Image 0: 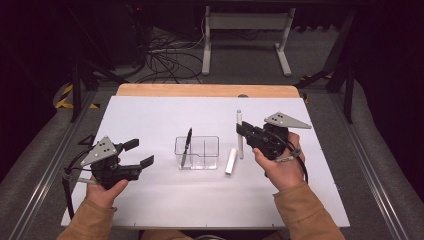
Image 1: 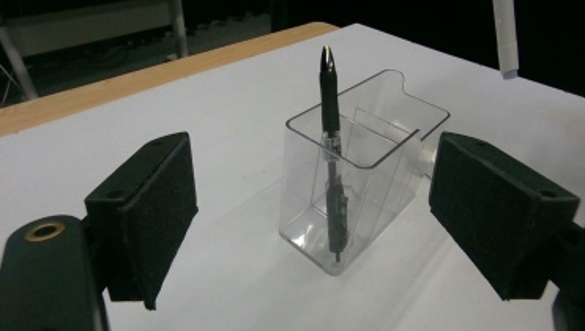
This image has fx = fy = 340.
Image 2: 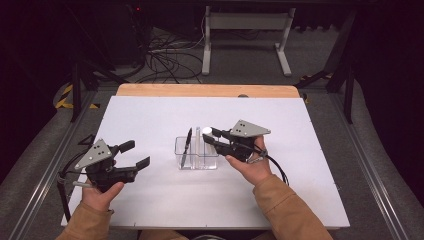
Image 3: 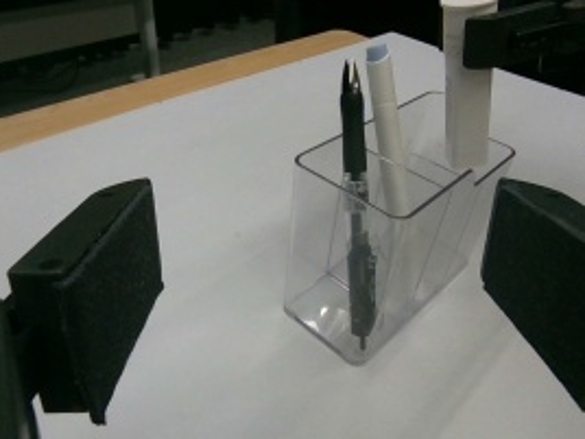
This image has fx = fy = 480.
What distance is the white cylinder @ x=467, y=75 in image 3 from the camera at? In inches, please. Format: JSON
{"value_in": 9.3}

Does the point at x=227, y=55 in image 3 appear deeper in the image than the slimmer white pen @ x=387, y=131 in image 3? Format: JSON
{"value": true}

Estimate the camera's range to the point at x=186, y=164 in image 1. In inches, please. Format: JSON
{"value_in": 4.0}

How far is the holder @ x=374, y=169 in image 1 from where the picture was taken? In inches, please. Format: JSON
{"value_in": 7.2}

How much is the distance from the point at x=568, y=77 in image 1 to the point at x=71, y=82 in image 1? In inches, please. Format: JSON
{"value_in": 82.4}

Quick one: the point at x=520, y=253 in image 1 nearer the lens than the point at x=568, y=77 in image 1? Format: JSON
{"value": true}

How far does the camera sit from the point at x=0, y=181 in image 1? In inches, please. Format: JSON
{"value_in": 11.5}

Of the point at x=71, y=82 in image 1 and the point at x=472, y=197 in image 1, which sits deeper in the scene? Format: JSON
{"value": "point at x=71, y=82 in image 1"}

